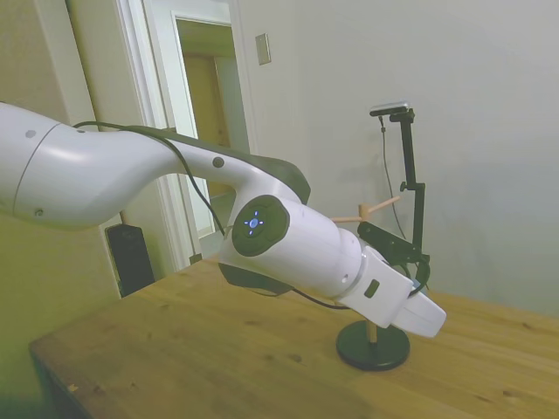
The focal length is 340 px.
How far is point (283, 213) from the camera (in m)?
0.337
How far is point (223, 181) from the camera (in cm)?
46.1
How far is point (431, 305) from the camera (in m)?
0.385
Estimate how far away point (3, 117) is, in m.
0.314
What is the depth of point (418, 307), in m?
0.381
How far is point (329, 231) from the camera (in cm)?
36.3
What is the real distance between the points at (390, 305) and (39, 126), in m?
0.401
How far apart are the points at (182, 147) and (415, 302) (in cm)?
32.2
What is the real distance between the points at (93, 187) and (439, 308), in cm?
39.7
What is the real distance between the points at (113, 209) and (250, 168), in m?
0.170
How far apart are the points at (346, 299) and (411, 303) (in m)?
0.072
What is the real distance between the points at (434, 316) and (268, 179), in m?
0.258
